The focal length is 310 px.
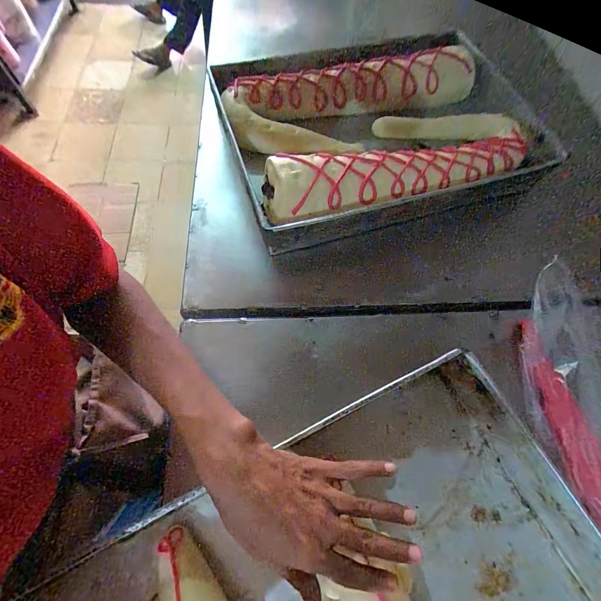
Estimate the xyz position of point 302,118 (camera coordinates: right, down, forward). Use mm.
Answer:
(4, -348, 595)

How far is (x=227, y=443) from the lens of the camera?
24.9 centimetres

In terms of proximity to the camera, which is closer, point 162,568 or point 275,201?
point 162,568

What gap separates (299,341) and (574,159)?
48.5 centimetres

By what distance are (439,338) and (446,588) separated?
0.849 ft

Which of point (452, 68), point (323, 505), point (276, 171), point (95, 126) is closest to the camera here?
point (323, 505)

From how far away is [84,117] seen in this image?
6.964ft

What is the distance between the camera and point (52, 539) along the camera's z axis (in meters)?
0.29

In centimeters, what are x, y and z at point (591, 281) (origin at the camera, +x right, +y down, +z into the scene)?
(37.6, -2.4, 40.1)

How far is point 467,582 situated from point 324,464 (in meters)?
0.20

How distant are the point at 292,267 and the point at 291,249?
0.092ft

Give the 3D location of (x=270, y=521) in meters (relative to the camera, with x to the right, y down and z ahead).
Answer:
(-0.022, 0.164, 0.231)

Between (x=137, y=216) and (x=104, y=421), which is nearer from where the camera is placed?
(x=104, y=421)

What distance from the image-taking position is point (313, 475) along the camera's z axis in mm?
265

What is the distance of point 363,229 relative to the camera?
447 millimetres

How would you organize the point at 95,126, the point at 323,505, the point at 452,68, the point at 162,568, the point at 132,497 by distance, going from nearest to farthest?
1. the point at 323,505
2. the point at 162,568
3. the point at 132,497
4. the point at 452,68
5. the point at 95,126

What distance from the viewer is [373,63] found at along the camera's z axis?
1.863 ft

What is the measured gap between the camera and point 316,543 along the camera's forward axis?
0.770 feet

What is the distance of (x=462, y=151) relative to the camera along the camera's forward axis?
0.50 meters

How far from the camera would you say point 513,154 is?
52.4 centimetres

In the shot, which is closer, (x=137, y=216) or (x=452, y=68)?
(x=452, y=68)

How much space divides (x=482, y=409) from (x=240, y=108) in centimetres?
55.9

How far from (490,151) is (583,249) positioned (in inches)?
8.20
